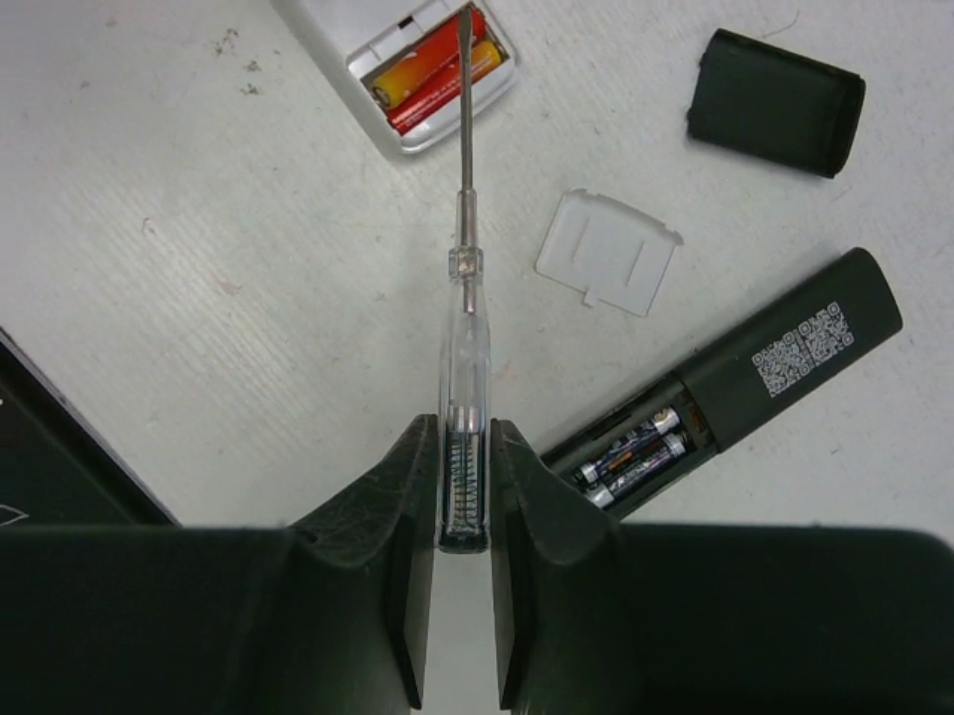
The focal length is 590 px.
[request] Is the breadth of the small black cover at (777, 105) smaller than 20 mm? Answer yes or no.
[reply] No.
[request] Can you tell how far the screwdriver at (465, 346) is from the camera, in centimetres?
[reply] About 14.0 cm.
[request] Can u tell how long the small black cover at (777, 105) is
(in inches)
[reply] About 2.5 in.
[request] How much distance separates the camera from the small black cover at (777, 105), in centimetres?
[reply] About 21.9 cm.
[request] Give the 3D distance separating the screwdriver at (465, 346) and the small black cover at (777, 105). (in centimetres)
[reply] About 16.8 cm.
